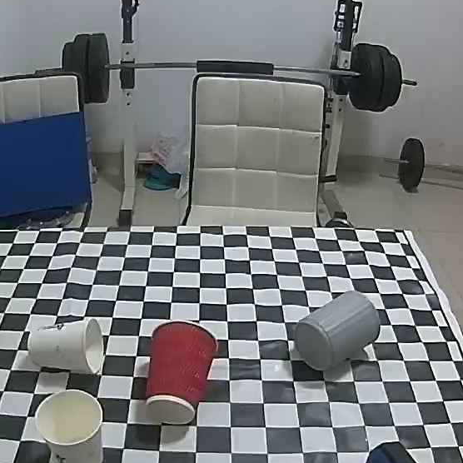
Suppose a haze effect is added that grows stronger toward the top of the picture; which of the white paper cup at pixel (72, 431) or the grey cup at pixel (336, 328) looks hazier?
The grey cup
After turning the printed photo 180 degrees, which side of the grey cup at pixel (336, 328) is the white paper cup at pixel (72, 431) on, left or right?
Right
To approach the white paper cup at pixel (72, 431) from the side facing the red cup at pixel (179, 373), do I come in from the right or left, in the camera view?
Right
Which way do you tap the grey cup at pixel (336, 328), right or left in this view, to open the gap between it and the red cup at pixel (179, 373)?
Right
